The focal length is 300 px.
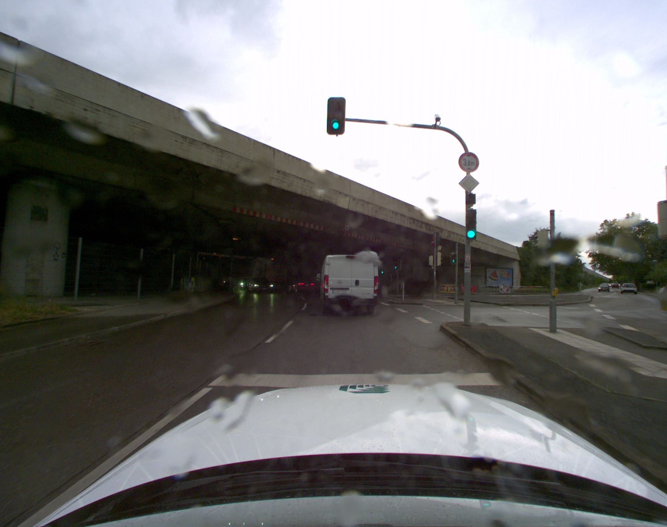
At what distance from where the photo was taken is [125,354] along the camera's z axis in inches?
230

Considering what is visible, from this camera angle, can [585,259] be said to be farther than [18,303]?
Yes

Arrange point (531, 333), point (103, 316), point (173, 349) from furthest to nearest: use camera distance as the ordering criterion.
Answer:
point (103, 316)
point (531, 333)
point (173, 349)

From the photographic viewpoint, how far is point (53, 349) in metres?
6.36

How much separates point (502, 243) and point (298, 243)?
25136 millimetres

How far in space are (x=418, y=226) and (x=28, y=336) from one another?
20710mm

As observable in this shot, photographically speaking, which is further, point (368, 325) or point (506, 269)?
point (506, 269)

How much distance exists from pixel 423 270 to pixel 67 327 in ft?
133

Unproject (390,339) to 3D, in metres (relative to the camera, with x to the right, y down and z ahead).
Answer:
(1.34, 1.75, 6.88)

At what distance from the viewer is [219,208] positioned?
49.0ft

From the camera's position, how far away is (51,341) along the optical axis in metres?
6.52

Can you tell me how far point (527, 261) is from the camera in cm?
4116

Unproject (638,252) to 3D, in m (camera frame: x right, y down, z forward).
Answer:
(66.48, -2.38, 59.74)

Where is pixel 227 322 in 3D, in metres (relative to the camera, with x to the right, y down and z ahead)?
(-3.18, 1.77, 9.41)

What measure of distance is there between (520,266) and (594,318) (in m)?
36.2

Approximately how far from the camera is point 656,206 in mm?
4619

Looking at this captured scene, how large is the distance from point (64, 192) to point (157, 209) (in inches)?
160

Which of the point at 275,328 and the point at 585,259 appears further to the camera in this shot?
the point at 585,259

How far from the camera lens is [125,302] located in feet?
39.6

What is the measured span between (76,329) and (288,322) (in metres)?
5.00

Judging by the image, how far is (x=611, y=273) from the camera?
69.3m

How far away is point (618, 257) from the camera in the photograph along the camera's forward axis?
61.6 meters

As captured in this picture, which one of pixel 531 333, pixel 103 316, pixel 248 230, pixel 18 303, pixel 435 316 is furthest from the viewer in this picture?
pixel 248 230
